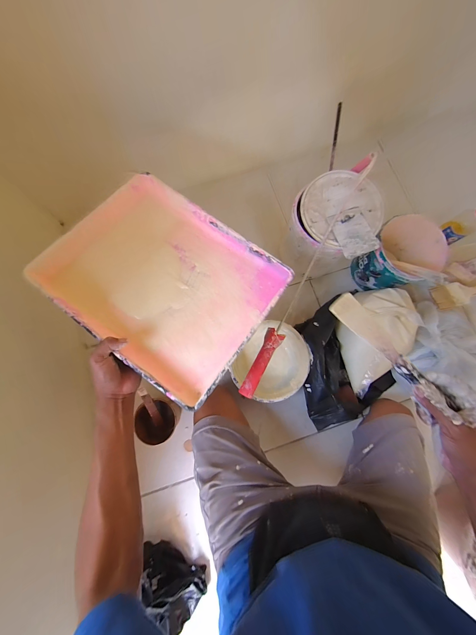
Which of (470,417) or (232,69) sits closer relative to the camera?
(470,417)

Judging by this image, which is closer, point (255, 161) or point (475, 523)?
point (475, 523)

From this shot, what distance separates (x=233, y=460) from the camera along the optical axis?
46.6 centimetres

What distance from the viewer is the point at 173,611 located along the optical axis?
0.525 m

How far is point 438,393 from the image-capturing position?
0.972ft

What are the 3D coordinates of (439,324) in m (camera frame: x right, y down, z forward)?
(0.513, 0.018, 0.612)

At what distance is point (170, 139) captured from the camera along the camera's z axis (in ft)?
2.216

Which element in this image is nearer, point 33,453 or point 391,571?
point 391,571

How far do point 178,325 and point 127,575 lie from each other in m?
0.317

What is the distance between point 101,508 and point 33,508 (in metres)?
0.188

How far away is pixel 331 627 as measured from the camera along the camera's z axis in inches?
7.87

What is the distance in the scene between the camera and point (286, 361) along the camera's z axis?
0.666 m

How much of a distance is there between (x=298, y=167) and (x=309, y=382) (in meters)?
0.638

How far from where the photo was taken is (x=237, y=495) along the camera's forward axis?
430 millimetres

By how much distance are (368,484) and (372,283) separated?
0.478 meters

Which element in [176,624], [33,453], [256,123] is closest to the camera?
[33,453]

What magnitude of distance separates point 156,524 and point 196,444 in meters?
0.263

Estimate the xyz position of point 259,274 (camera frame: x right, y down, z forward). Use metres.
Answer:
(0.040, -0.078, 0.438)

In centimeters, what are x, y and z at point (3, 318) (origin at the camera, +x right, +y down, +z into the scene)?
(-40.5, 0.2, 41.5)

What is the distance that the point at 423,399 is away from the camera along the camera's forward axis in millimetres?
294

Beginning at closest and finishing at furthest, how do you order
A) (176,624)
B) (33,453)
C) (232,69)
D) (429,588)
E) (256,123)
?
(429,588)
(33,453)
(176,624)
(232,69)
(256,123)

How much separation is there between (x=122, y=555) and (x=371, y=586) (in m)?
0.272

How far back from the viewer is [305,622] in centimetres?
20.2
